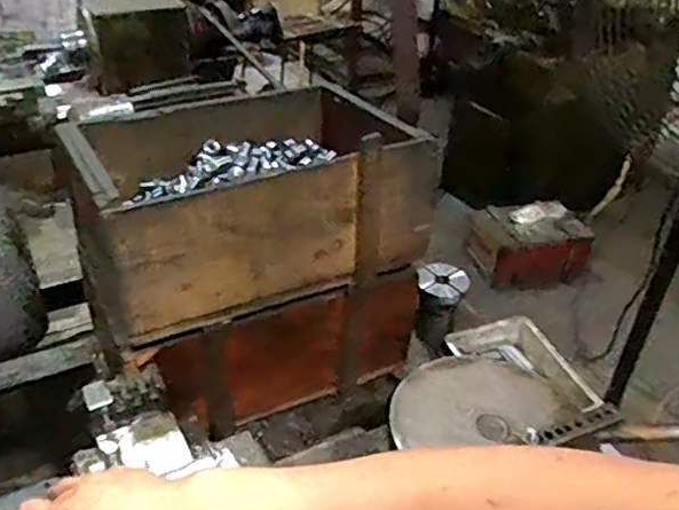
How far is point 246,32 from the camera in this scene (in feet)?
4.699

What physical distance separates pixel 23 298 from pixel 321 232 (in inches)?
12.02

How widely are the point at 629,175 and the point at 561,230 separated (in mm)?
580

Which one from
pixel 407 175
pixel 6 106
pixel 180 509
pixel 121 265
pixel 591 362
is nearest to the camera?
pixel 180 509

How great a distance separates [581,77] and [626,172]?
0.629 meters

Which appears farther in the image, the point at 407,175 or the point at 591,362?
the point at 591,362

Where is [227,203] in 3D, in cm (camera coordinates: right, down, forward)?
(-10.5, -4.8, 61.8)

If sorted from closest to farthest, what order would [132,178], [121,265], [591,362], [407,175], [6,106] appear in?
[121,265], [407,175], [132,178], [6,106], [591,362]

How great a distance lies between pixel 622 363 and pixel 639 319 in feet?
0.481

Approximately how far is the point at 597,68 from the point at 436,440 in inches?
72.42

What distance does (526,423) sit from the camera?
0.635m

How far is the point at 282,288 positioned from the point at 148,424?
195 millimetres

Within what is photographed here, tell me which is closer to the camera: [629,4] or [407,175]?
[407,175]

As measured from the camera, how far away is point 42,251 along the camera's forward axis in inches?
42.98

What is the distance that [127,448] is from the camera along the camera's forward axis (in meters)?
0.567

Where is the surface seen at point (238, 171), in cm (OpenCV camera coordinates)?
(-11.7, -9.6, 76.5)

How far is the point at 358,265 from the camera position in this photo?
0.734 meters

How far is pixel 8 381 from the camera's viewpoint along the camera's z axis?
857 millimetres

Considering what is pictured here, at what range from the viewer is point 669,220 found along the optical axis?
5.611 feet

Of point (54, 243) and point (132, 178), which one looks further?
point (54, 243)

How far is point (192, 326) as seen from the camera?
0.656 meters

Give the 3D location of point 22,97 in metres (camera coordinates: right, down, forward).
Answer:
(-0.542, -0.268, 1.117)

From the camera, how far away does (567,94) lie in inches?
92.45
